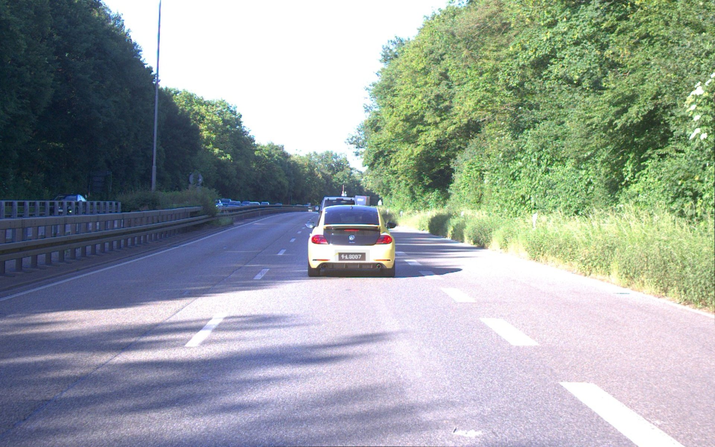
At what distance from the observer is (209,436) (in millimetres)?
8327

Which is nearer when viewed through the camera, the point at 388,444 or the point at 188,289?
the point at 388,444

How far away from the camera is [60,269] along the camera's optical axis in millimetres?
26201

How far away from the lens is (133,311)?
1757 cm

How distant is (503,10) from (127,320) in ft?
136

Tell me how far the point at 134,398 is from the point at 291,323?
602 centimetres

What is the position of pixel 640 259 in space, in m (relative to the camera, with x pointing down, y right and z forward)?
(0.74, 5.25, 23.45)

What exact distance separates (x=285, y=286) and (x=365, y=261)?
84.1 inches

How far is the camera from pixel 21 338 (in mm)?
14228

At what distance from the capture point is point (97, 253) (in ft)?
106

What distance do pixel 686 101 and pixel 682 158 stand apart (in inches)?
123

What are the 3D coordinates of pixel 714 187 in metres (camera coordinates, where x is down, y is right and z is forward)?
(-0.70, 7.92, 28.18)

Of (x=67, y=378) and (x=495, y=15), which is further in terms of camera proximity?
(x=495, y=15)

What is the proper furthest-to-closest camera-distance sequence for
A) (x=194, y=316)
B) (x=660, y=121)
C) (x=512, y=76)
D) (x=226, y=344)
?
(x=512, y=76) → (x=660, y=121) → (x=194, y=316) → (x=226, y=344)

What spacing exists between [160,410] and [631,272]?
1550 centimetres

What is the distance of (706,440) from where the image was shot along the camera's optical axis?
831 cm

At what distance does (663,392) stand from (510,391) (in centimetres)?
132

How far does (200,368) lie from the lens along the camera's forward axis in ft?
38.3

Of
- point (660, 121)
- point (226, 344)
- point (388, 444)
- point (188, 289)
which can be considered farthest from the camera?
point (660, 121)

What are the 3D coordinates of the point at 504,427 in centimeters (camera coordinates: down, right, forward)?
(145, 105, 891)

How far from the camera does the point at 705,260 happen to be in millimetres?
20395

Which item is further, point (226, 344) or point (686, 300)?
point (686, 300)

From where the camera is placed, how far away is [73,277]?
993 inches
